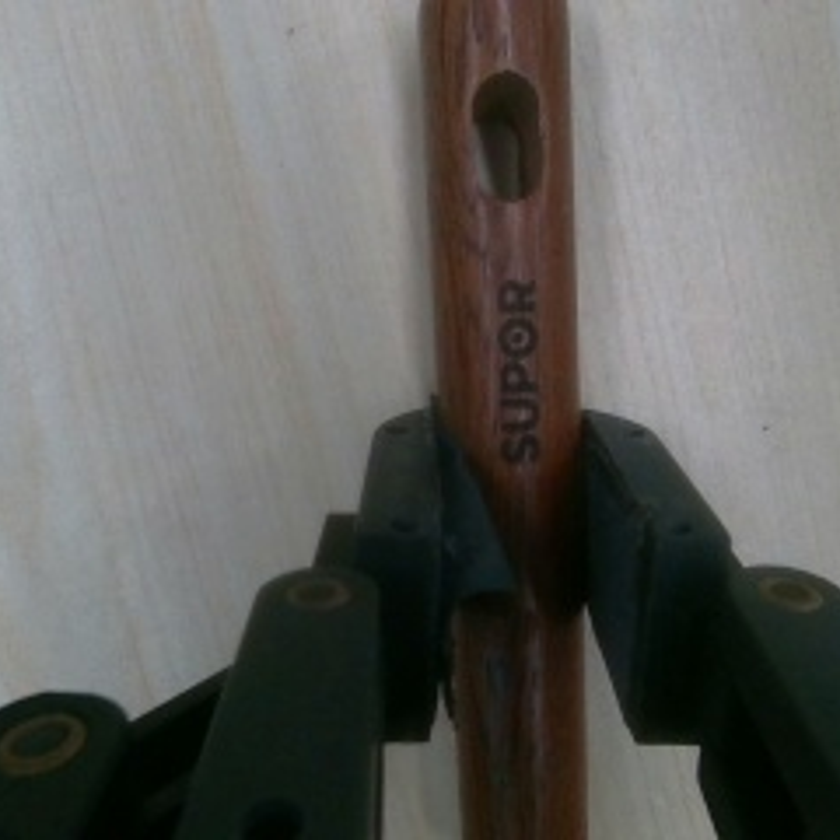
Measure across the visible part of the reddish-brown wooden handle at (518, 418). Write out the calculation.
Actual size ≈ 1.5 cm
Edge pixels: (446, 421), (579, 417)
Size in pixels = √((579 − 446)² + (421 − 417)²) = 133 px
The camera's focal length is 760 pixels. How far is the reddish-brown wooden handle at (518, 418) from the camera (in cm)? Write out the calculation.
Depth = focal length × actual size ÷ size in pixels = 760 × 1.5 ÷ 133 = 8.6 cm
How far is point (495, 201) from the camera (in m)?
0.081
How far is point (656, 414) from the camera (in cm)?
11.4
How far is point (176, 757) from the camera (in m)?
0.064
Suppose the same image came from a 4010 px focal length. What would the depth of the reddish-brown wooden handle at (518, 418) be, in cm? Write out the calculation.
Depth = focal length × actual size ÷ size in pixels = 4010 × 1.5 ÷ 133 = 45.2 cm
